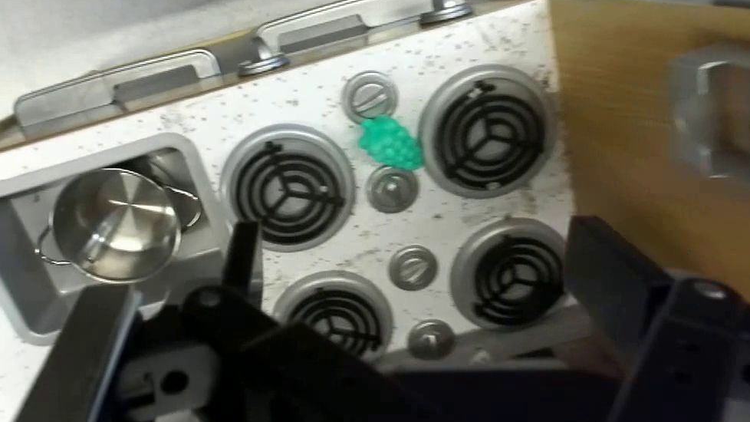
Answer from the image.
> What would you say the width of the burner is? Give it in inches.
5.0 inches.
> I'd like the distance from the camera to the stove. Give it in inches.
22.7 inches.
